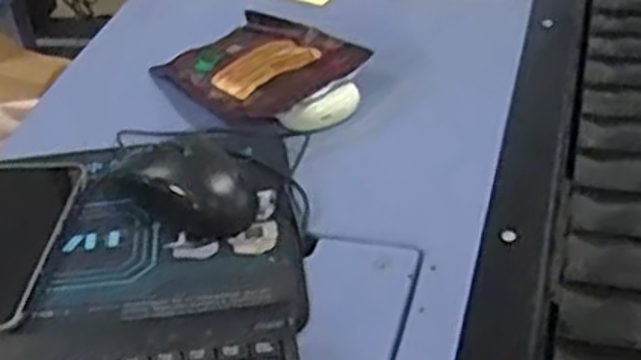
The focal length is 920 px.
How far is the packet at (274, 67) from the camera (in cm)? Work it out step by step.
Opposite edges: (150, 71), (372, 51)
Physical span ≈ 18.1 cm
Span in pixels = √((372 - 150)² + (71 - 51)²) = 223 px
Distance from the camera = focal length · physical span / span in pixels = 920 · 18.1 / 223 = 74.7 cm
